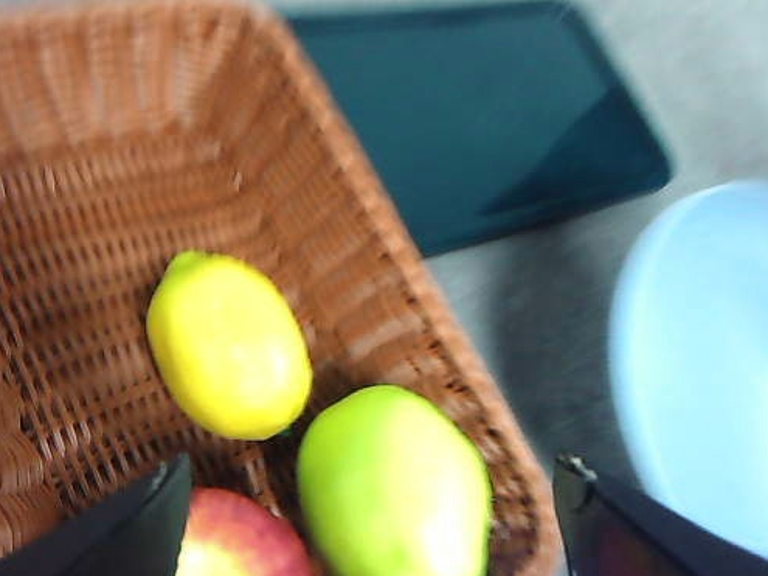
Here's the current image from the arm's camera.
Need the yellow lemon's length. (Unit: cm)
7.8 cm

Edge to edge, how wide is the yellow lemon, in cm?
5.5 cm

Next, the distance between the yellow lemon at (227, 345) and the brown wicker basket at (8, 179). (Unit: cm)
13.2 cm

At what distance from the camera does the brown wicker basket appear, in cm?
30.1 cm

